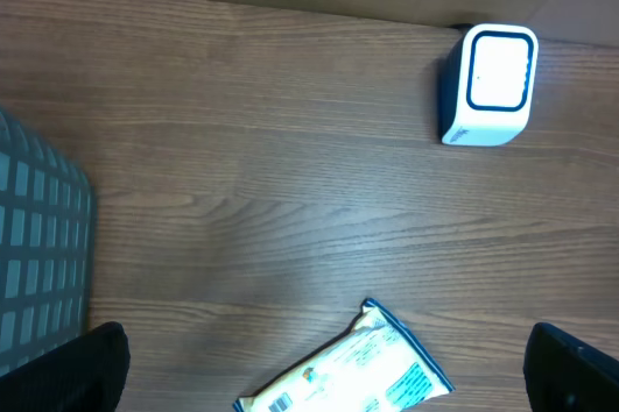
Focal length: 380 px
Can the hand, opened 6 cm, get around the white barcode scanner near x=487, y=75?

No.

